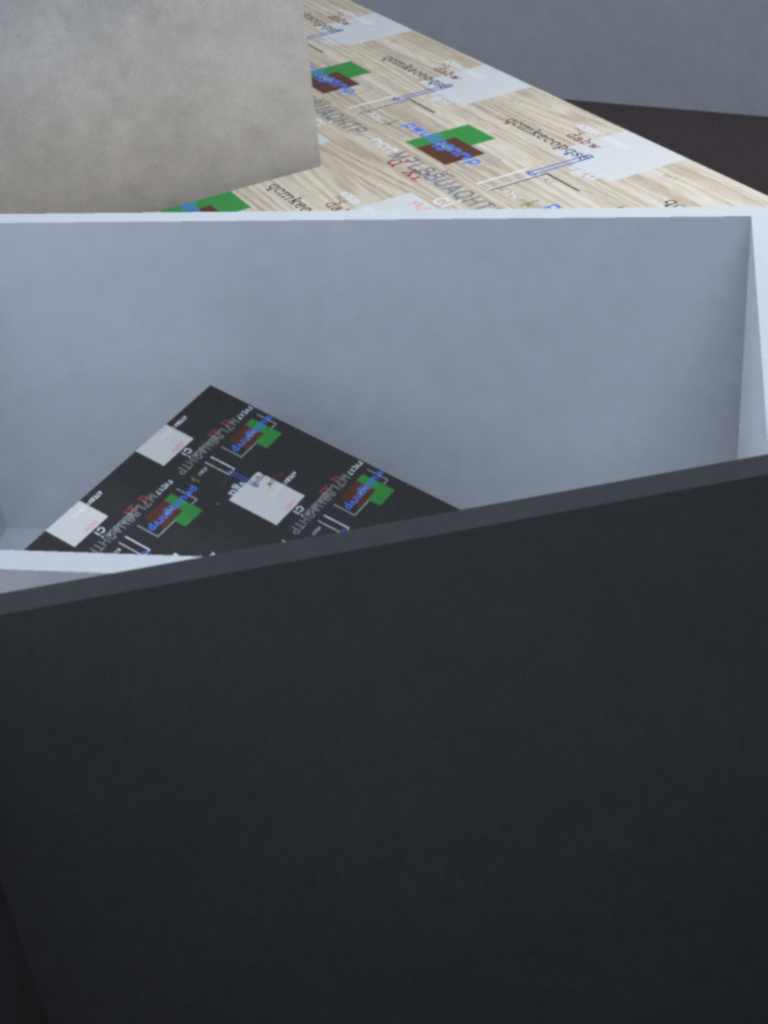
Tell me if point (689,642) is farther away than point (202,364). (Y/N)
N

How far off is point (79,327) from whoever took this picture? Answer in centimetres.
69.1 centimetres

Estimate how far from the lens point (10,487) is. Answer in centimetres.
75.2 centimetres

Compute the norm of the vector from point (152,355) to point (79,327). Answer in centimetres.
3.6 centimetres

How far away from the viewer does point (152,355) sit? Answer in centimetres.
69.3 centimetres

